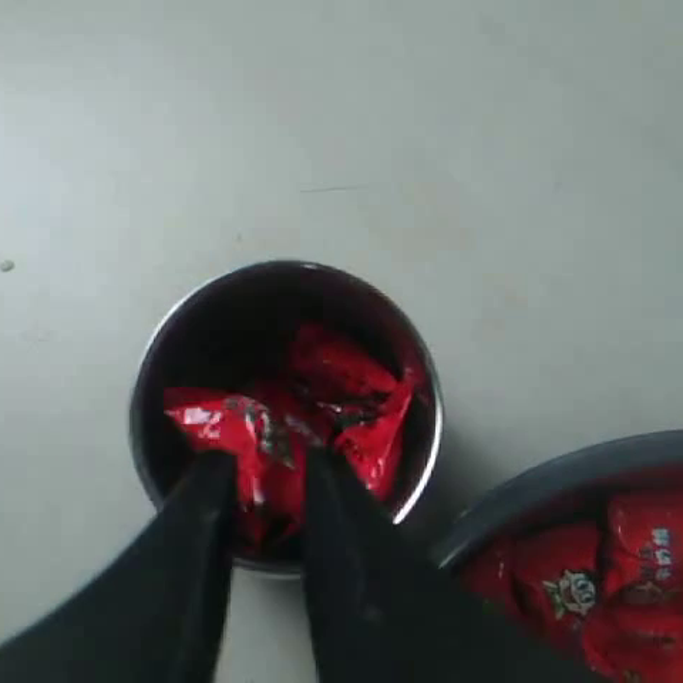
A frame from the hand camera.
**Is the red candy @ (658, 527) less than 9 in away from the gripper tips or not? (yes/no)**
Yes

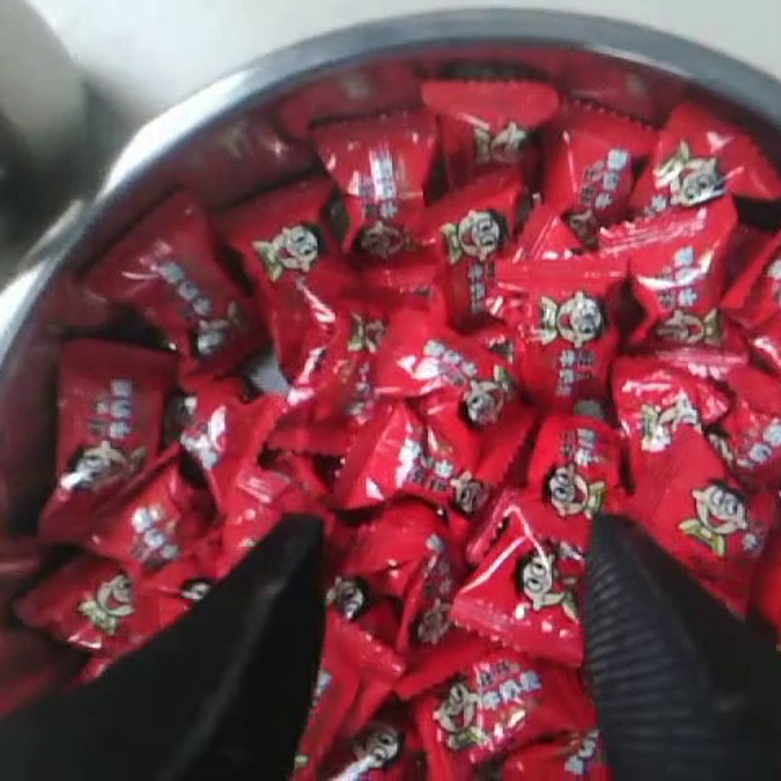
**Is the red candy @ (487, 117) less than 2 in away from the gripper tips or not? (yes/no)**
No

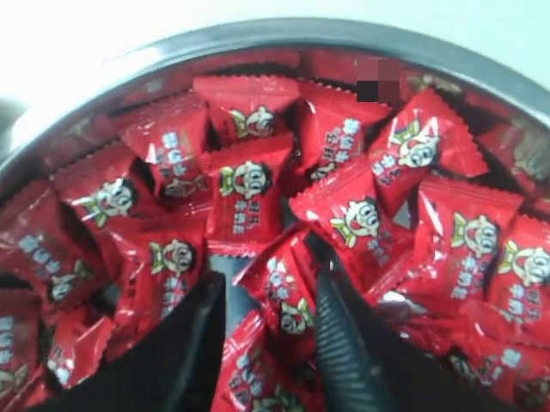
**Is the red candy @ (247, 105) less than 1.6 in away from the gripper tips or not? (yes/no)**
No

